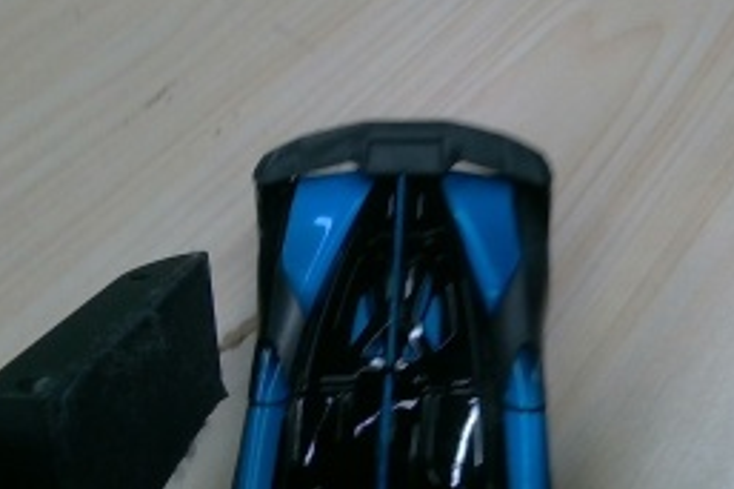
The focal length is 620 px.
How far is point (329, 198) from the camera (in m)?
0.128
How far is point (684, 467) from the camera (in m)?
0.141
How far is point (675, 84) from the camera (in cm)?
18.9
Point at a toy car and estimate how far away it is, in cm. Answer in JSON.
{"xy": [392, 487], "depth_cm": 11.0}
